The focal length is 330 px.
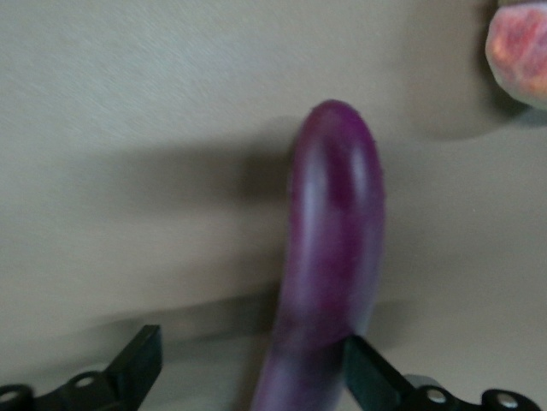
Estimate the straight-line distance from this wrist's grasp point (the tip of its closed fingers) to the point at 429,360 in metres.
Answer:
0.110

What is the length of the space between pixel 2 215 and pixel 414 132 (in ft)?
0.595

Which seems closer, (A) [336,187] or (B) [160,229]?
(A) [336,187]

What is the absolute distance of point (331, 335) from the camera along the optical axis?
130 mm

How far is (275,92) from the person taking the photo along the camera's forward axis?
13.9 centimetres

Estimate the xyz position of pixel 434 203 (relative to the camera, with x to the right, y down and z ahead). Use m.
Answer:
(0.081, -0.003, 0.168)

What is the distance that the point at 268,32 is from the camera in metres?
0.132

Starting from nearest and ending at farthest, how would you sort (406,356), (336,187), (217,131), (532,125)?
1. (336,187)
2. (217,131)
3. (532,125)
4. (406,356)

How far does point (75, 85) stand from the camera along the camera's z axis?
0.412ft

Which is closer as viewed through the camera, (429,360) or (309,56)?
(309,56)

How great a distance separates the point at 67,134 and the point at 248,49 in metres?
0.079

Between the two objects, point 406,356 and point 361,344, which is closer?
point 361,344

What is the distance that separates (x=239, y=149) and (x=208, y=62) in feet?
0.119

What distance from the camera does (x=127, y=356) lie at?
121 mm

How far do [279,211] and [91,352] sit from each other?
112 mm

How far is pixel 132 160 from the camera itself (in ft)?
0.447

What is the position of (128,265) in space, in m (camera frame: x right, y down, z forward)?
(-0.066, 0.025, 0.148)

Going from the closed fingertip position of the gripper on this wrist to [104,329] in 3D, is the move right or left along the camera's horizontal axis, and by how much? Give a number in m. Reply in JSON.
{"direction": "left", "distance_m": 0.070}

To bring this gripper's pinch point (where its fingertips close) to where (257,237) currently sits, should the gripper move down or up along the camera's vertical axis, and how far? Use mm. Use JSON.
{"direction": "up", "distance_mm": 49}

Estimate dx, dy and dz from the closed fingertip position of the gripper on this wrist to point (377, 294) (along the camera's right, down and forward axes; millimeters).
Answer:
(64, -17, 12)

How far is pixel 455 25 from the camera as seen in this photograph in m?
0.144

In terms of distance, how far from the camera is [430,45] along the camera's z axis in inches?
5.70

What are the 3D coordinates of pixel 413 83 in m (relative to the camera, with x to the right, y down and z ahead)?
(0.062, -0.057, 0.148)

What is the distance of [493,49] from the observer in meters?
0.139

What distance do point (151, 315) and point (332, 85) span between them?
0.134 m

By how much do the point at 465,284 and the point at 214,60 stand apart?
0.574 feet

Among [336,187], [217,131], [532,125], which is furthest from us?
[532,125]
